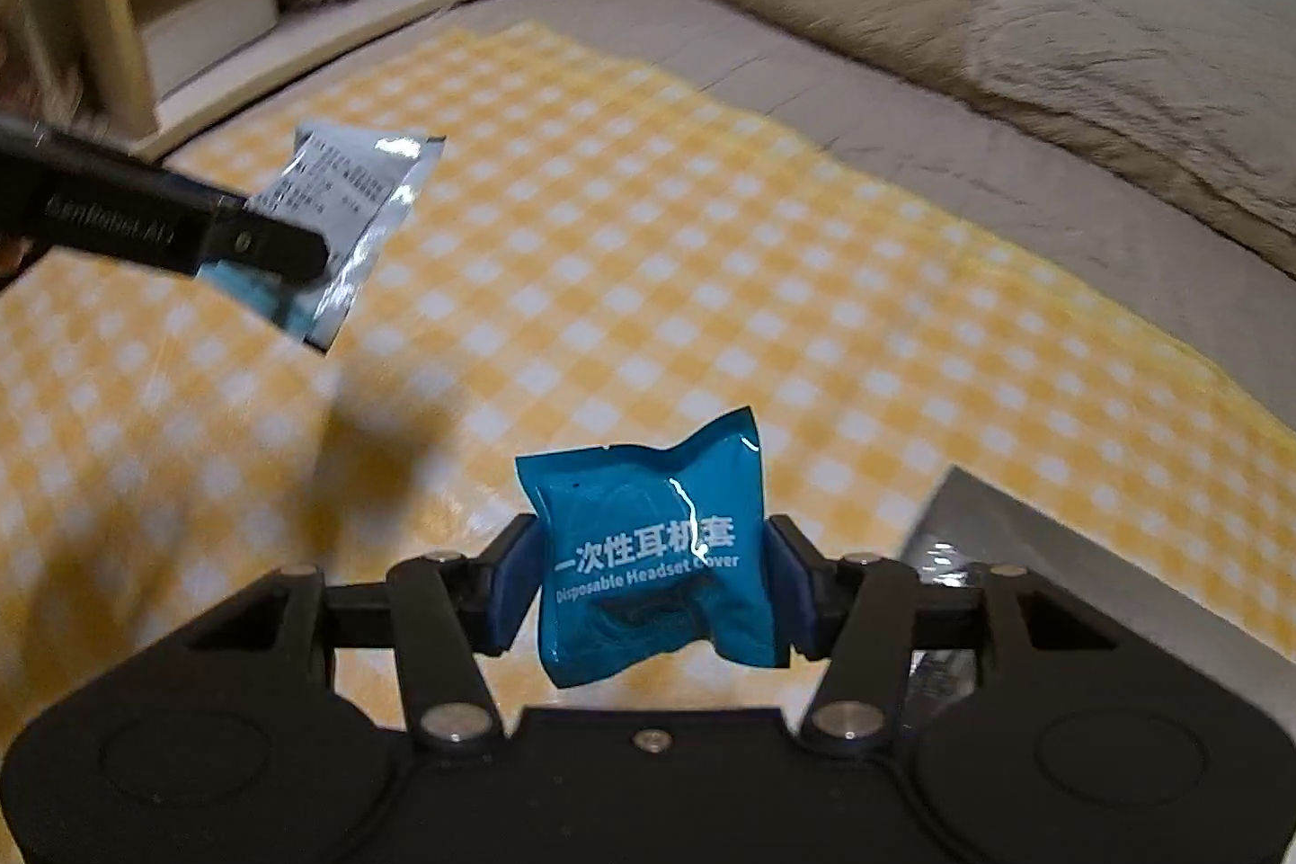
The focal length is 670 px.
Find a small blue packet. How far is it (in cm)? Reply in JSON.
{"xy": [655, 536], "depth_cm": 12.1}
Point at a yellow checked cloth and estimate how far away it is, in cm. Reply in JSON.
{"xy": [621, 256], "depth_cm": 41.9}
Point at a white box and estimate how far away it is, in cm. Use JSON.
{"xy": [191, 37], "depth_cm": 45.8}
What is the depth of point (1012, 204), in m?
0.519
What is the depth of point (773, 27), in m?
0.723
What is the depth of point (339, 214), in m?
0.190
